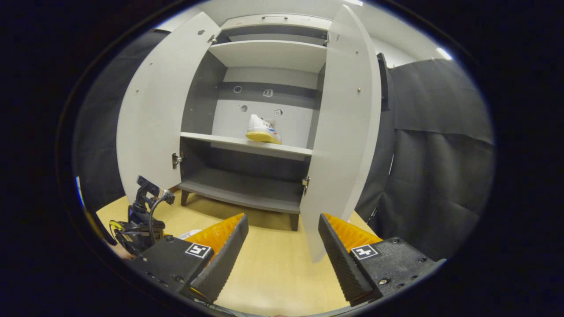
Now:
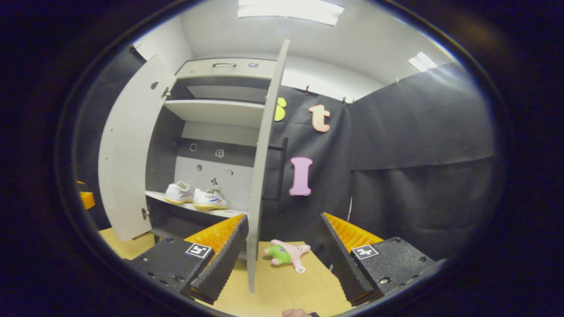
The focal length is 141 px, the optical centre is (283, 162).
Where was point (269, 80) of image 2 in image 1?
[325, 31]
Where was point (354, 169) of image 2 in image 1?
[397, 128]
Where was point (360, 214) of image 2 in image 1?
[400, 176]
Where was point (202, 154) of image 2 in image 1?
[248, 95]
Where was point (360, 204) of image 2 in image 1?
[401, 164]
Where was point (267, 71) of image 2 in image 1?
[322, 24]
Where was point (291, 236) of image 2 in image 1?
hidden
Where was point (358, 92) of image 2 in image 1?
[395, 60]
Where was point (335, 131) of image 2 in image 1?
hidden
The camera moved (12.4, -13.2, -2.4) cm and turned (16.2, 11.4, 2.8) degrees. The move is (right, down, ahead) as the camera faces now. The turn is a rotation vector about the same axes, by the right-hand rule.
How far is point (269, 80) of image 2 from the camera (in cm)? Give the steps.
Match in image 1: (325, 31)
Lens distortion: too large to triangulate
Depth ~ 51.3 cm
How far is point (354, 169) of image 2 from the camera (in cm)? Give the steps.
Match in image 1: (397, 128)
Lens distortion: too large to triangulate
Depth ~ 100.2 cm
